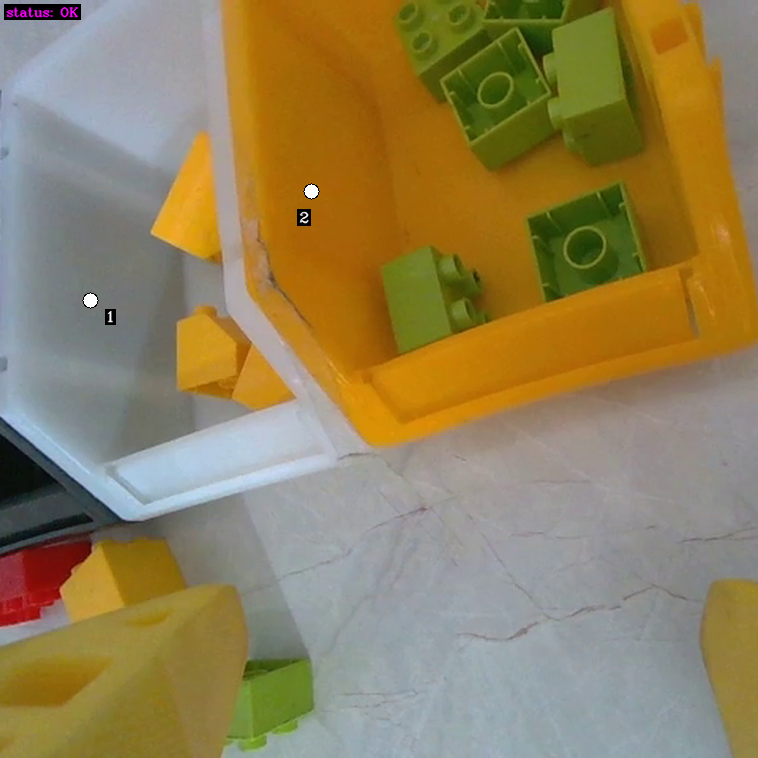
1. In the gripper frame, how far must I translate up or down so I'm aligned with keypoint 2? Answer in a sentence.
In the gripper frame, the vertical correction needed to align with keypoint 2 is 4.0 centimeters up.
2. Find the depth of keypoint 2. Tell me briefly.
The depth at keypoint 2 is 19.1 centimeters.
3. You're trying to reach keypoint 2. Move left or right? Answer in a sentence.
Compared with the jaws, keypoint 2 is off to the left.
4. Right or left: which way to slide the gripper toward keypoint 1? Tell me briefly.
To reach keypoint 1, the hand has to go left.
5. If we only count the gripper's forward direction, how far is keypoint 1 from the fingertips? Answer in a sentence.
To be level with keypoint 1, the gripper must still advance 16.5 centimeters.
